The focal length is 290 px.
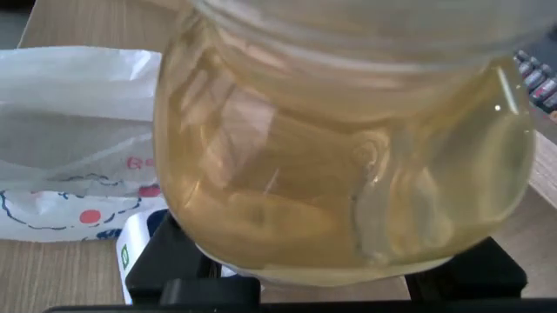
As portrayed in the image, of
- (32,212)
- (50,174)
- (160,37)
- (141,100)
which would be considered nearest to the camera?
(32,212)

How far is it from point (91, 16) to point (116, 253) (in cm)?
49.3

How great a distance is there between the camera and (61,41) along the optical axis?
1.465 feet

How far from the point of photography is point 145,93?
1.263 feet

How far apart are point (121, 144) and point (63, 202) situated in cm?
14.6

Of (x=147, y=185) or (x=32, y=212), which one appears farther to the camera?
(x=147, y=185)

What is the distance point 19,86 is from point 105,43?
238 millimetres

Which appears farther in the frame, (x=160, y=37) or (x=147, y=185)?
(x=160, y=37)

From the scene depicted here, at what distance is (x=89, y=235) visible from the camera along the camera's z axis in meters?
0.256

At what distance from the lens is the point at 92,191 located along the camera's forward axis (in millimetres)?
299

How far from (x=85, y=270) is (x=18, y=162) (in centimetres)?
13.2

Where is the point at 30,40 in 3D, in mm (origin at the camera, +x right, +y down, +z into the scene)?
(-366, -171, 416)

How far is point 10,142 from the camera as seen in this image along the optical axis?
0.289 meters

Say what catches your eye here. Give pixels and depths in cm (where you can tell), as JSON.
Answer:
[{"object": "bottle", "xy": [349, 156]}, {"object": "scanner", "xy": [131, 248], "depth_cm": 24.0}, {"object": "bag", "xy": [70, 138], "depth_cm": 33.0}]

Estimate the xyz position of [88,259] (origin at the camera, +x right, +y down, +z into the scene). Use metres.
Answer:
(-0.177, 0.098, 0.262)

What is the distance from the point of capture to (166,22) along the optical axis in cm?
67.7

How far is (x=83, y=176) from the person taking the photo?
309mm

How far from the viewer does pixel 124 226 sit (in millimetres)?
256
